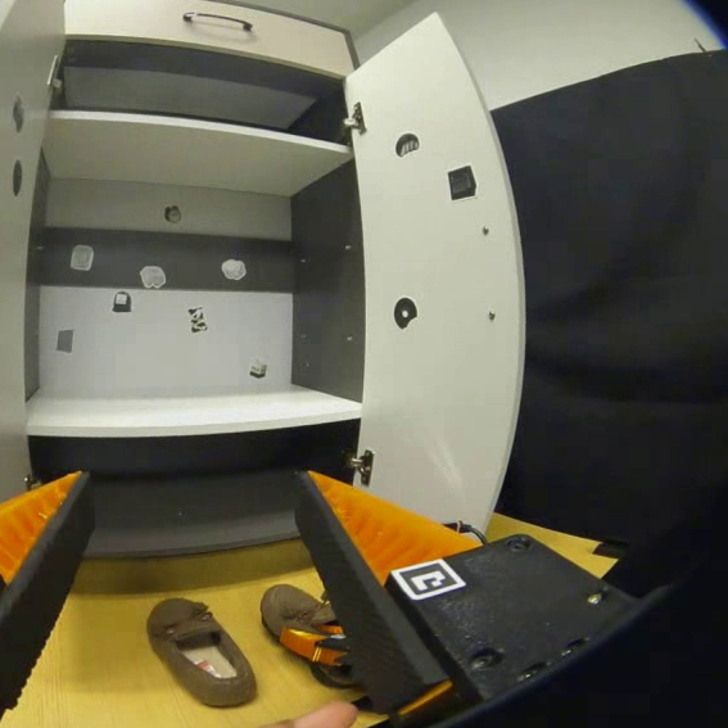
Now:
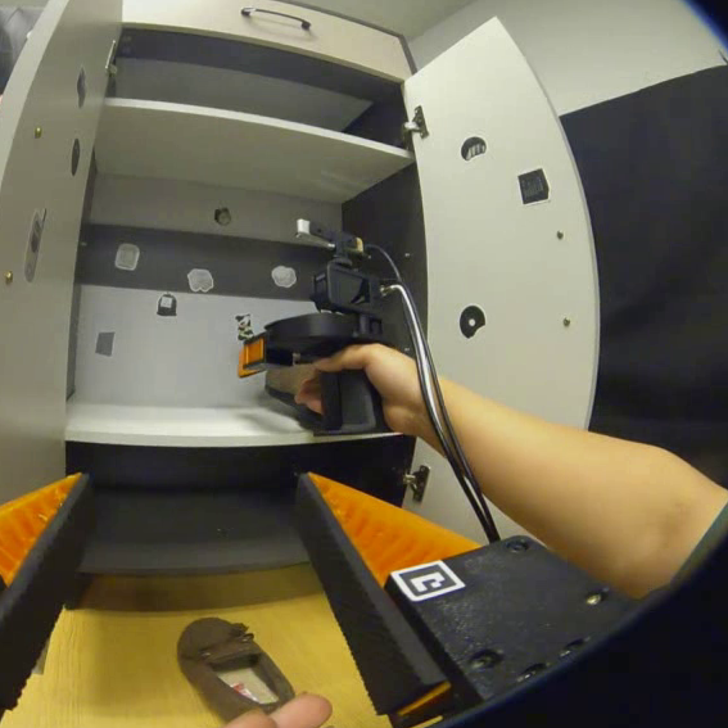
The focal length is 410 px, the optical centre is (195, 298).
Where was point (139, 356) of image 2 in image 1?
[98, 351]
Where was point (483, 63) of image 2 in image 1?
[418, 61]
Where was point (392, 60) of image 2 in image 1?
[335, 57]
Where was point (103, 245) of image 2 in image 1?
[58, 248]
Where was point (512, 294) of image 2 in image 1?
[442, 288]
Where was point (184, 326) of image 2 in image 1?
[139, 321]
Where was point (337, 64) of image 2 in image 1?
[278, 64]
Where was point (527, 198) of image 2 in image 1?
[455, 194]
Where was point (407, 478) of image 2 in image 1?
[354, 462]
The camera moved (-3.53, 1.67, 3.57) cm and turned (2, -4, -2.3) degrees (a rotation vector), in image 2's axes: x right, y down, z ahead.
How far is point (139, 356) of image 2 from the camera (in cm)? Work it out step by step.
In image 1: (98, 351)
Lens distortion: too large to triangulate
Depth by eye ≈ 68.5 cm
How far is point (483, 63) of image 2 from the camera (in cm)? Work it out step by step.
In image 1: (418, 61)
Lens distortion: too large to triangulate
Depth by eye ≈ 34.5 cm
